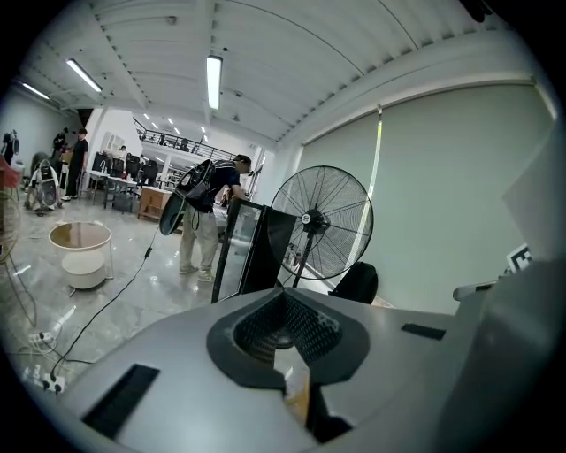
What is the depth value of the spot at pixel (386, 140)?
1.008 metres
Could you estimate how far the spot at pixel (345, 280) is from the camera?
0.995 metres
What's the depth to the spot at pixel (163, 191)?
2.370 metres
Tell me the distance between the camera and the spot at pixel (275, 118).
2.378 metres
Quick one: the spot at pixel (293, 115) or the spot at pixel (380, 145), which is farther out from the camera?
the spot at pixel (293, 115)
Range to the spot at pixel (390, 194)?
0.944 metres
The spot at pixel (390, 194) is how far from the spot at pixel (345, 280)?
0.827 metres
